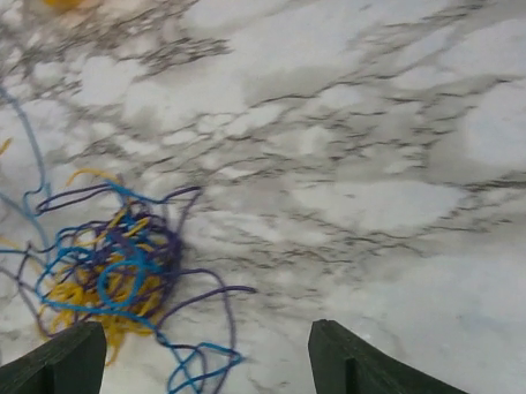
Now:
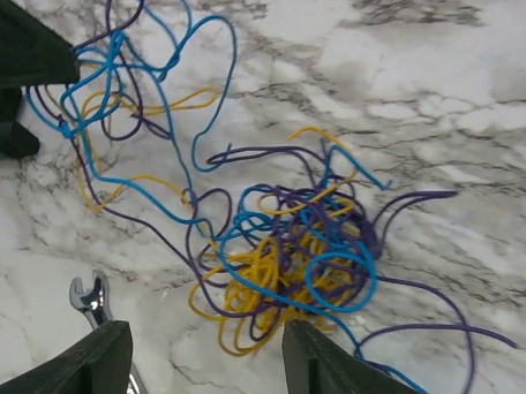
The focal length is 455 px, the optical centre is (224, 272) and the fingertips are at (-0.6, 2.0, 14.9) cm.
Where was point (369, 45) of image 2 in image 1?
[156, 90]
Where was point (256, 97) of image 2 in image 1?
[84, 157]
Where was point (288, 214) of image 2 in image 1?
[99, 241]
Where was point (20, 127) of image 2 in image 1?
out of view
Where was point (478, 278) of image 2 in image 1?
[260, 251]
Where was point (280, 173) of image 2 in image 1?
[107, 213]
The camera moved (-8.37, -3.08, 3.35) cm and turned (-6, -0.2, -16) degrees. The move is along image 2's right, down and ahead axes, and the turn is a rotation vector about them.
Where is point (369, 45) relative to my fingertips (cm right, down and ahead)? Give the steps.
Match in image 1: (156, 90)
Lens distortion: small
Without the rotation = (156, 90) rotated by (6, 0.2, 16) degrees = (216, 20)
Disparity in x = 216 - 369 = -153 px
Pixels from centre = 216 - 224 = -8 px
Depth = (focal length × move right - pixels from centre × move ahead) / disparity = (455 × (-8.37) - (-8) × 3.35) / (-153) = (-3808.35 - (-26.8)) / (-153) = -3781.55 / (-153) = 24.7 cm
Right of the camera ≈ 8.0 cm
Down from the camera ≈ -12.5 cm
Offset = (right, down, depth) - fingertips = (8.0, -12.5, 24.7) - (-0.6, 2.0, 14.9) = (8.6, -14.5, 9.8) cm
Between the fingers? no
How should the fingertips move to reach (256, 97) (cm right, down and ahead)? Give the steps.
Match in image 1: (84, 157)
Lens distortion: small
Without the rotation = (84, 157) rotated by (6, 0.2, 16) degrees = (126, 70)
Disparity in x = 126 - 256 = -130 px
Pixels from centre = 126 - 224 = -98 px
Depth = (focal length × move right - pixels from centre × move ahead) / disparity = (455 × (-8.37) - (-98) × 3.35) / (-130) = (-3808.35 - (-328.3)) / (-130) = -3480.05 / (-130) = 26.8 cm
Right of the camera = (x - centre x) × depth / focal length = (256 - 224) × 26.8 / 455 = 1.9 cm
Down from the camera = (y - centre y) × depth / focal length = (97 - 272) × 26.8 / 455 = -10.3 cm
Offset = (right, down, depth) - fingertips = (1.9, -10.3, 26.8) - (-0.6, 2.0, 14.9) = (2.5, -12.3, 11.9) cm
Between the fingers? no
